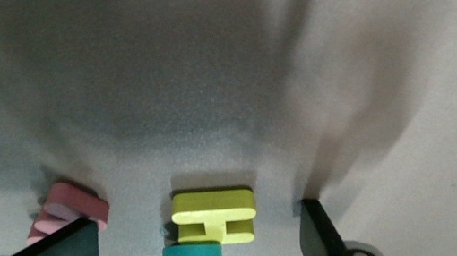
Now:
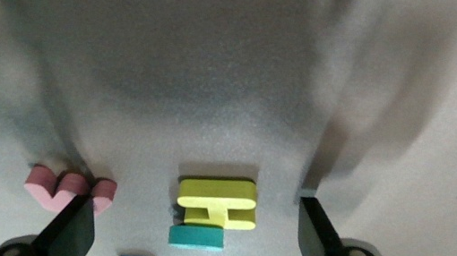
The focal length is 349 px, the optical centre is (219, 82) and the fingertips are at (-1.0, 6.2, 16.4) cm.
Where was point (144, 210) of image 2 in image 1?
[133, 234]
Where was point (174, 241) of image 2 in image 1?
out of view
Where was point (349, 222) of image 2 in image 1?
[349, 222]
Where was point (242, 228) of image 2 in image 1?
[241, 241]
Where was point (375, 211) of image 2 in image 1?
[372, 209]
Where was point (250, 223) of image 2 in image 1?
[249, 234]
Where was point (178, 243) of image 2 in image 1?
out of view
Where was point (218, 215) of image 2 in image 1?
[215, 229]
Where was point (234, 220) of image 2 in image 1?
[232, 233]
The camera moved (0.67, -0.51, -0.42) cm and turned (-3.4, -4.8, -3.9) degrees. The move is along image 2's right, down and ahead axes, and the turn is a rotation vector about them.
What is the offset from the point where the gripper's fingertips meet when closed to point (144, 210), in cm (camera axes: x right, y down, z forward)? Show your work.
Same point in image 1: (133, 234)
Lens distortion: small
Corrected for the turn = (133, 234) rotated by (3.4, 4.8, 3.9) degrees = (156, 203)
Disparity in x = 156 - 144 = 12 px
Pixels from centre = 156 - 219 = -63 px
Depth = (focal length * move right - pixels from centre * move ahead) / disparity = (349 * 0.67 - (-63) * (-0.42)) / 12 = (233.83 - 26.46) / 12 = 207.37 / 12 = 17.3 cm
Right of the camera = (x - centre x) * depth / focal length = (144 - 219) * 17.3 / 349 = -3.7 cm
Down from the camera = (y - centre y) * depth / focal length = (210 - 82) * 17.3 / 349 = 6.3 cm
From the fingertips = (right, down, depth) - fingertips = (-3.7, 6.3, 17.3) - (-1.0, 6.2, 16.4) = (-2.7, 0.1, 0.9) cm
Between the fingers? maybe
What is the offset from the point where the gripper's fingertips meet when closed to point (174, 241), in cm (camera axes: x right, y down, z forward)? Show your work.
Same point in image 1: out of view, so can't triangulate
Estimated depth ~ 15.2 cm
Right of the camera = (x - centre x) * depth / focal length = (174 - 219) * 15.2 / 349 = -2.0 cm
Down from the camera = (y - centre y) * depth / focal length = (241 - 82) * 15.2 / 349 = 6.9 cm
From the fingertips = (right, down, depth) - fingertips = (-2.0, 6.9, 15.2) - (-1.0, 6.2, 16.4) = (-1.0, 0.7, -1.2) cm
Between the fingers? yes
